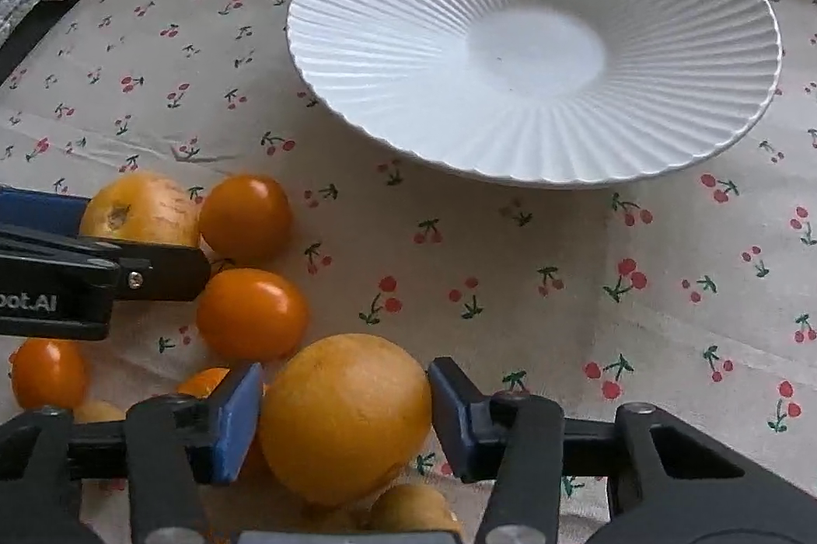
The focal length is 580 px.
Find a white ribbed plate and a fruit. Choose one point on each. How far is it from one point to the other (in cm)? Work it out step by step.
White ribbed plate: at (527, 35), depth ≈ 25.0 cm
Fruit: at (346, 414), depth ≈ 13.9 cm
Offset across the image ≈ 16.3 cm
Depth offset = 25.0 − 13.9 = 11.1 cm
Total distance = √(offset across the image² + depth offset²) = √(16.3² + 11.1²) = 19.7 cm
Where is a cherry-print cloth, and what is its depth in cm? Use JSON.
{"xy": [782, 291], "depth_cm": 17.0}
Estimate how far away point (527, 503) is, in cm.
6.5
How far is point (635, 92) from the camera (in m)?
0.21
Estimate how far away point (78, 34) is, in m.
0.36
